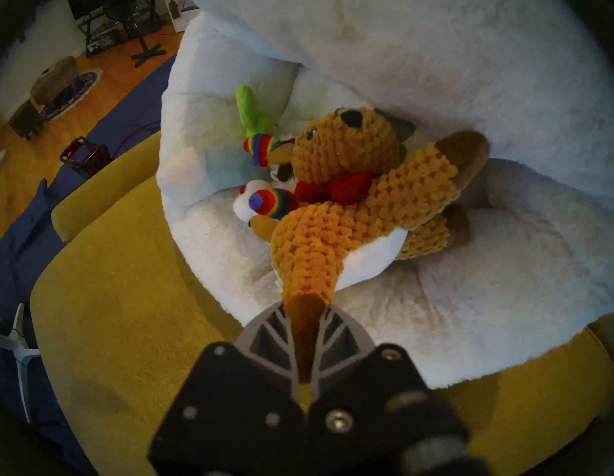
Which sits further from the lens, the dog bed at pixel [504, 286] or the green cactus at pixel [252, 115]? Use a full sentence. Of the green cactus at pixel [252, 115] and the dog bed at pixel [504, 286], the camera is farther from the green cactus.
Straight-line distance, the green cactus at pixel [252, 115] to the brown knitted animal at pixel [350, 200] (cm)? Use a full sentence. The segment joining the green cactus at pixel [252, 115] and the brown knitted animal at pixel [350, 200] has a length of 19.7 cm.
hey which is further back, the spot at [202, 96] or the brown knitted animal at pixel [350, 200]
Use a full sentence. Looking at the spot at [202, 96] and the brown knitted animal at pixel [350, 200], the one further back is the spot at [202, 96].
How far is the spot at [223, 413] from me, looking through this camera (cm)? Use a full sentence. The photo places the spot at [223, 413] at a depth of 4.9 cm.
Who's farther from the camera here, the spot at [144, 85] or the spot at [275, 230]? Use a full sentence. As for the spot at [144, 85] and the spot at [275, 230], the farther away is the spot at [144, 85].
In three-dimensional space, how far apart are the dog bed at pixel [504, 286] and the spot at [316, 60] (cm)? Reply in plain English. Straight-line distance, the dog bed at pixel [504, 286] to the spot at [316, 60]: 19.3 cm.
How far off is the spot at [87, 252] from whoever took this picture (cm)? Use a full sentence. The photo places the spot at [87, 252] at a depth of 35.1 cm.
Find the distance between the spot at [360, 161] and the camera. In cm, please. Use a full sentence. Measured from the camera, the spot at [360, 161] is 13.2 cm away.
